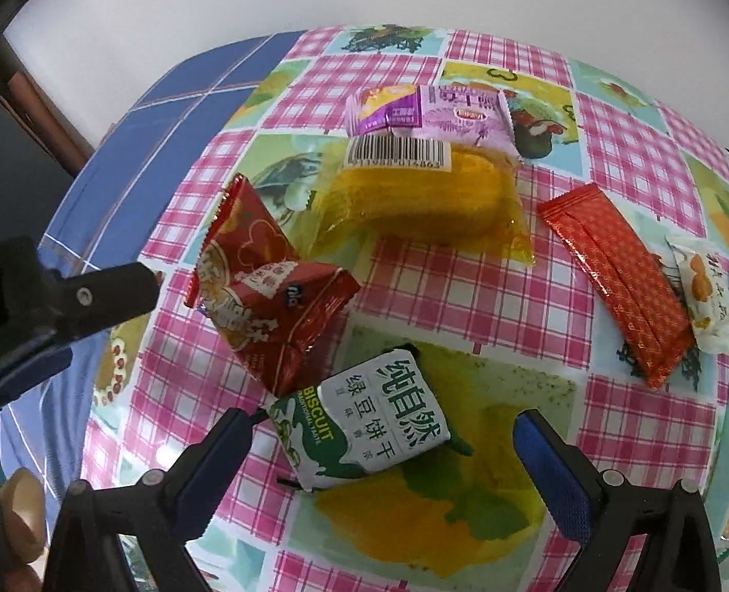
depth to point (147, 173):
23 centimeters.
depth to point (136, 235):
20 centimeters.
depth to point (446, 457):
12 centimeters.
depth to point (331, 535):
11 centimeters.
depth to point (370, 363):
12 centimeters.
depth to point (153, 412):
15 centimeters.
